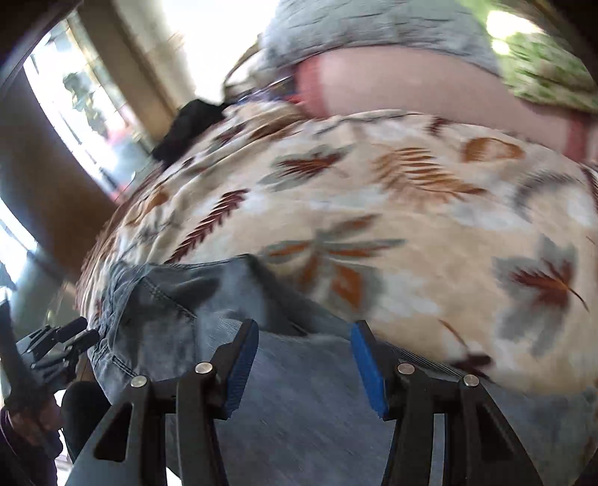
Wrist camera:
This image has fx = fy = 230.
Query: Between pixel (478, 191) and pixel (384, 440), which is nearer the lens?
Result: Pixel (384, 440)
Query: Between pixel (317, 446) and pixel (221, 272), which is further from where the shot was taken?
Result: Pixel (221, 272)
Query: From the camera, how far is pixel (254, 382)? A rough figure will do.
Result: Approximately 168 mm
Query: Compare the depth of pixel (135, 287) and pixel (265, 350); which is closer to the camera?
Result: Pixel (265, 350)
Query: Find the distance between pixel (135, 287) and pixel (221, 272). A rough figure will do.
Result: Approximately 114 mm
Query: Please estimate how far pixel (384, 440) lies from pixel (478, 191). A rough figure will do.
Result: Approximately 294 mm
